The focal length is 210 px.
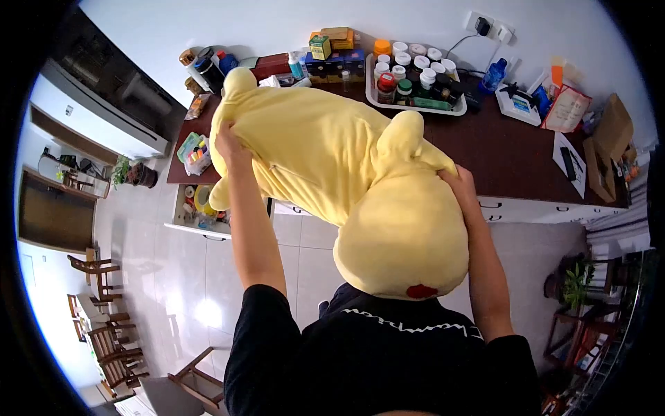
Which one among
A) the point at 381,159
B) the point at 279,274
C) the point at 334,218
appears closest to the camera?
the point at 279,274

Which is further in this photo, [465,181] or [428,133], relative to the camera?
[428,133]

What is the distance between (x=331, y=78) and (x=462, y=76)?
0.48m

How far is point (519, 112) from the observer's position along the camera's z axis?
0.53 meters

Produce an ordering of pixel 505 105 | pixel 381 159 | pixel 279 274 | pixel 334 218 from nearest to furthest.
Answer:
pixel 279 274
pixel 381 159
pixel 334 218
pixel 505 105

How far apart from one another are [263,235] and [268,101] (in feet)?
0.87

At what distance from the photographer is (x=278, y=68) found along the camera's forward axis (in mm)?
673

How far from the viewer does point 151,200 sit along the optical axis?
138.7cm

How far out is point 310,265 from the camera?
1359 millimetres

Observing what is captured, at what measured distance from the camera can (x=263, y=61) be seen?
655 millimetres

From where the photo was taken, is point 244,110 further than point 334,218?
No

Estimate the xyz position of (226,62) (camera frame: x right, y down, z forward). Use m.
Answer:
(-0.436, -0.529, 0.613)

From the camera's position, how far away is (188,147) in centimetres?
64.0

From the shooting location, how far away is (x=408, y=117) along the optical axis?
339 millimetres

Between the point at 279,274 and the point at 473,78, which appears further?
the point at 473,78

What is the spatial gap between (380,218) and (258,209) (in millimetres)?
207

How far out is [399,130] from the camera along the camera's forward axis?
343 mm

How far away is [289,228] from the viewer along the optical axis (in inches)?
52.85

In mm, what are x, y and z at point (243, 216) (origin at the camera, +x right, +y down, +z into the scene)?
(-159, 29, 329)

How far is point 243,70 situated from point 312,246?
1.15 meters

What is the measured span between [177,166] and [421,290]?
0.88 m

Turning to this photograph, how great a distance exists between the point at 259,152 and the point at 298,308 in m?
1.23

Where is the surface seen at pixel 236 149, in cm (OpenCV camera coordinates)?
(-18.9, -9.1, 34.9)
